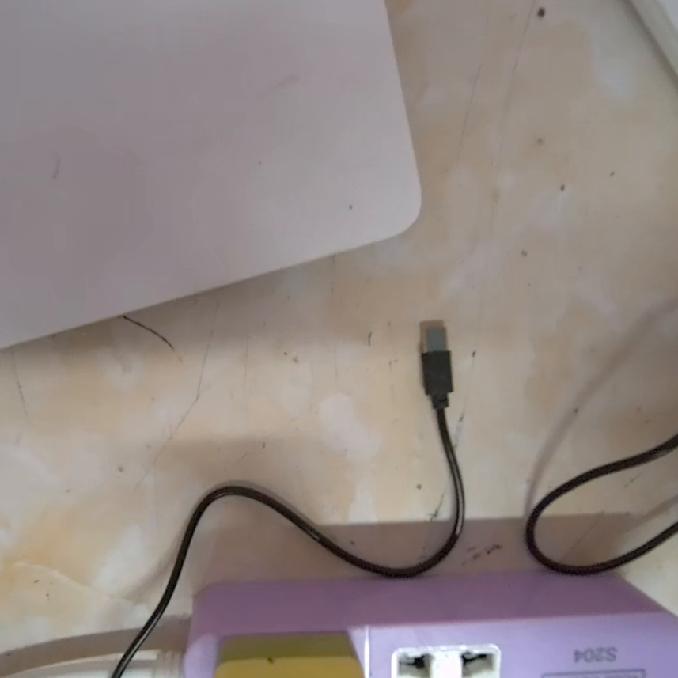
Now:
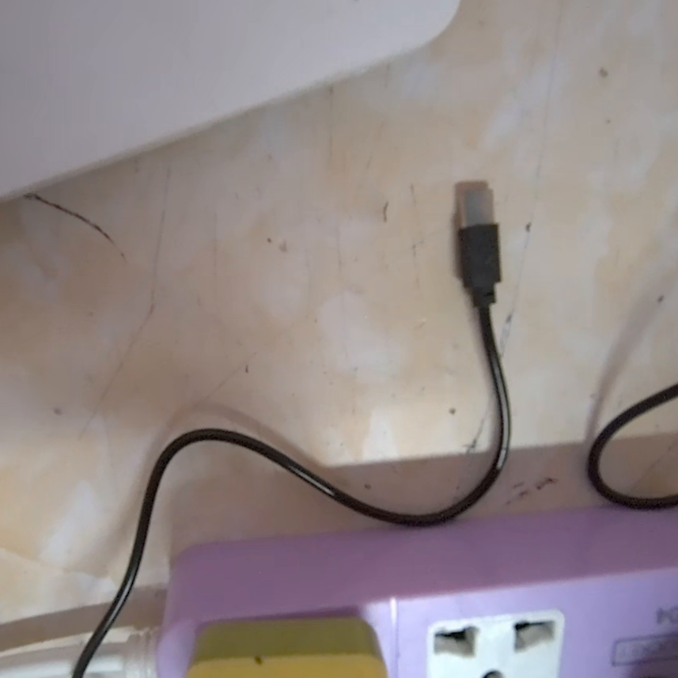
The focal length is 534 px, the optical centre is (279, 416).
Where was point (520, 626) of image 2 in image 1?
[466, 657]
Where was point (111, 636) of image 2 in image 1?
[142, 654]
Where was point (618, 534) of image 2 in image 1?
[548, 591]
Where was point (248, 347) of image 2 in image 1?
[266, 429]
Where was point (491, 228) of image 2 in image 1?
[445, 353]
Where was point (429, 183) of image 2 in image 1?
[402, 321]
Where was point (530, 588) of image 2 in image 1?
[474, 626]
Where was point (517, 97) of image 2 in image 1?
[463, 266]
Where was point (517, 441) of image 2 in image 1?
[470, 513]
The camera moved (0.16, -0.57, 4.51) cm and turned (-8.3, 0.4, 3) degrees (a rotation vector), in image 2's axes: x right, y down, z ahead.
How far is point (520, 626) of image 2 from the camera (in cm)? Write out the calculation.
In image 1: (466, 657)
Lens distortion: small, but non-square pixels can throw off triangulation
Depth ≈ 13.3 cm
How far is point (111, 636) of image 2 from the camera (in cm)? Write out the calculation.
In image 1: (142, 654)
Lens distortion: small, but non-square pixels can throw off triangulation
Depth ≈ 15.6 cm
